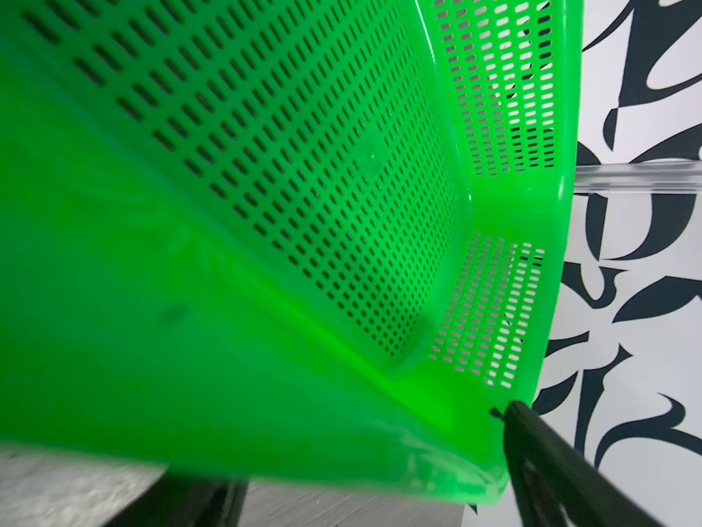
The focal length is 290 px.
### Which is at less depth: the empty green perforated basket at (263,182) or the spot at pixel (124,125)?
The spot at pixel (124,125)

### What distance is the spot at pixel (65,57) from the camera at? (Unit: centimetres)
About 9.0 centimetres

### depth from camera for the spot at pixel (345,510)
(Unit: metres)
About 0.228 metres

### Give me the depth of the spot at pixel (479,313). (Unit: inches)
About 9.7 inches

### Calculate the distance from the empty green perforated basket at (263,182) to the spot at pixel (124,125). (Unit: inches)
About 2.0 inches

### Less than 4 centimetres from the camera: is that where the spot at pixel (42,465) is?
No

